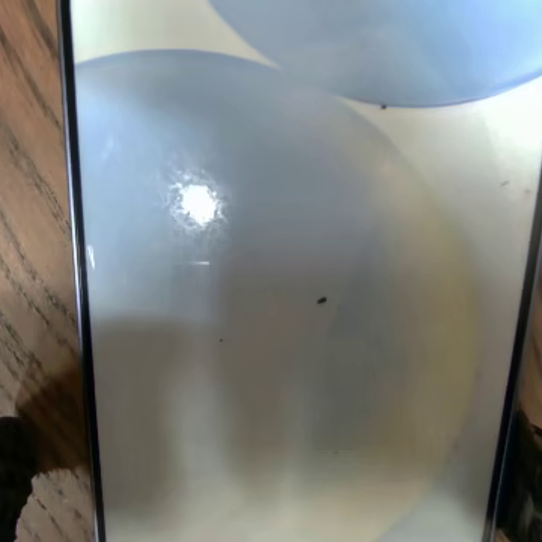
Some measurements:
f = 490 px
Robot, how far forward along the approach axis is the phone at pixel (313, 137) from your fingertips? approximately 0.6 cm
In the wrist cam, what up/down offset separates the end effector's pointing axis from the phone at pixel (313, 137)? 5.8 cm up
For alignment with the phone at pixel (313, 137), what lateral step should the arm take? 0.8 cm right
